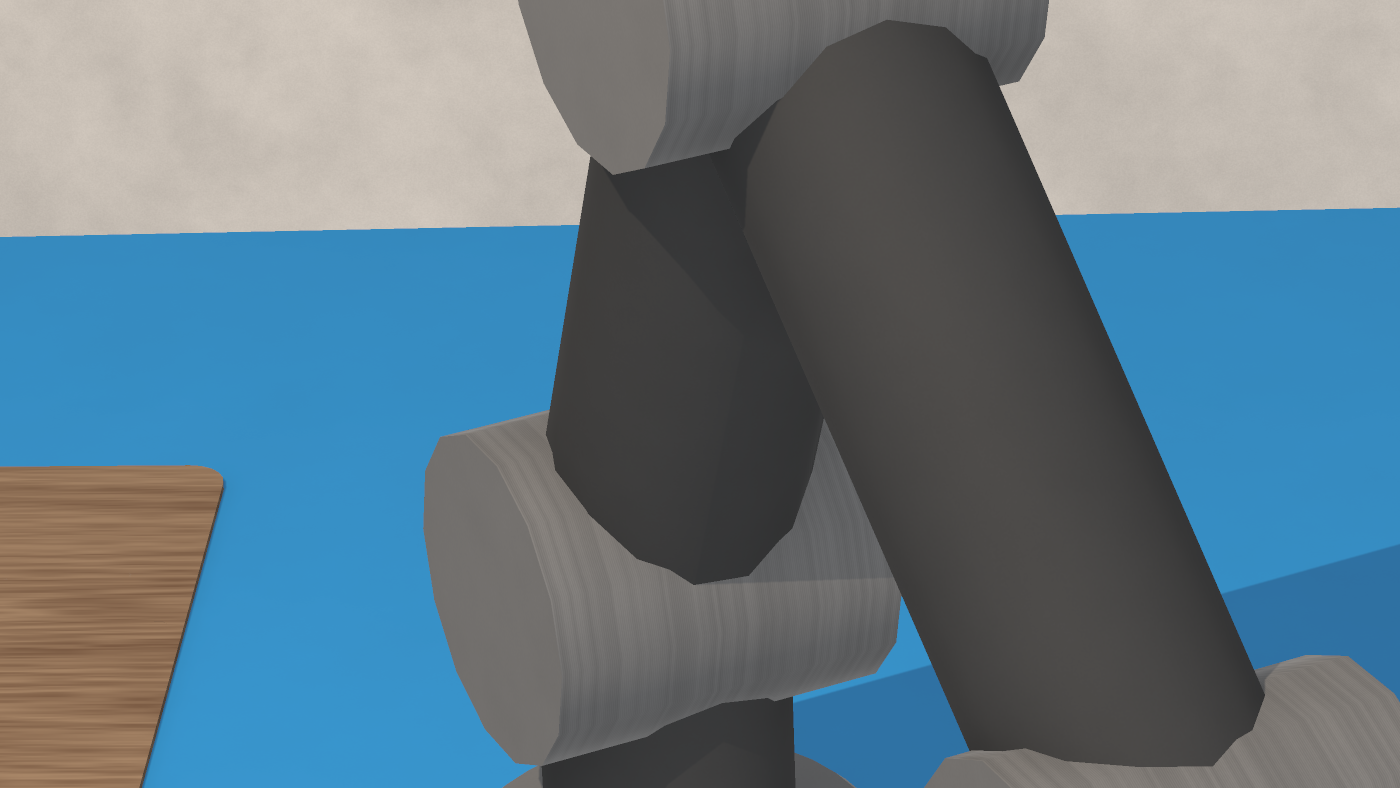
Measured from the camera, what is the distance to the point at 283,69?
89.47 inches

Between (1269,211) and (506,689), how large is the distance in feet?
2.154

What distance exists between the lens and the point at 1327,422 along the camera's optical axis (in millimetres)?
2005

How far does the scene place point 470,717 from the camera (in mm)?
1828

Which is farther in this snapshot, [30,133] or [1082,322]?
[30,133]

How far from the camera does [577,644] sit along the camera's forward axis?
1570 mm

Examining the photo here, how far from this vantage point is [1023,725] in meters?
1.413

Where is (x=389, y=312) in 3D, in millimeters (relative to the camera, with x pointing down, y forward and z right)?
(-34, 2120, -128)

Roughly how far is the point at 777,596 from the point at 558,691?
0.076m

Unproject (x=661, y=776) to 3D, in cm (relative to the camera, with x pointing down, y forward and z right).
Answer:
(12.1, 162.5, -1.2)

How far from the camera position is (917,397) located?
1406mm

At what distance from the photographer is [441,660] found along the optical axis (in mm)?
1865

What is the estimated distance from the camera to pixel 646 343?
4.962ft

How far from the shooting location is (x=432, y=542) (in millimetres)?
1654

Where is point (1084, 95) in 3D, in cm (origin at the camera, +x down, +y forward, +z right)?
(-13.2, 226.9, 17.0)

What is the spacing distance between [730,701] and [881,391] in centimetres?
23.3

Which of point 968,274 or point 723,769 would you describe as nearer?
point 968,274

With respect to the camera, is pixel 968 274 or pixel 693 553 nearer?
pixel 968 274

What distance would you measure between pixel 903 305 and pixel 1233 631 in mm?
133

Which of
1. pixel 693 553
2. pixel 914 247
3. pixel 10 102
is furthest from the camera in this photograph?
pixel 10 102

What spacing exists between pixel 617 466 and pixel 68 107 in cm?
78.8

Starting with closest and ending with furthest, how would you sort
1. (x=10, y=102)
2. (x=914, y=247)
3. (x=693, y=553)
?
(x=914, y=247) → (x=693, y=553) → (x=10, y=102)

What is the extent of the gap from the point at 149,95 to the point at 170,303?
0.175m
